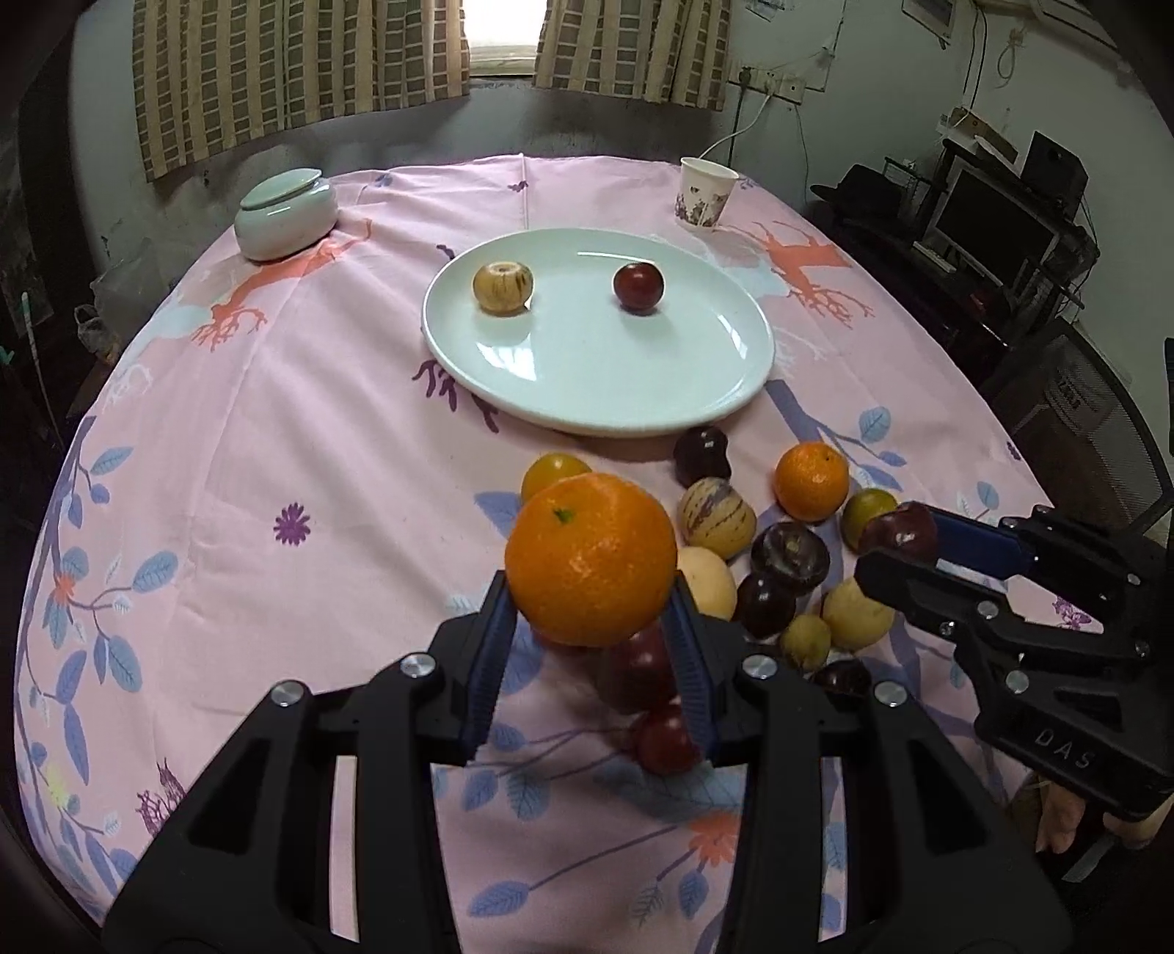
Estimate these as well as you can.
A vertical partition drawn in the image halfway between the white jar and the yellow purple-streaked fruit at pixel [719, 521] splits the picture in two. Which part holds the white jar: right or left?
left

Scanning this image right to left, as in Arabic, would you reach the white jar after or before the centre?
after

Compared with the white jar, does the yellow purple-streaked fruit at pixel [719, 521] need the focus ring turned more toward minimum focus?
yes

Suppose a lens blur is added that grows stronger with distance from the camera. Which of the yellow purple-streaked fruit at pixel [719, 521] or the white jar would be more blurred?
the white jar

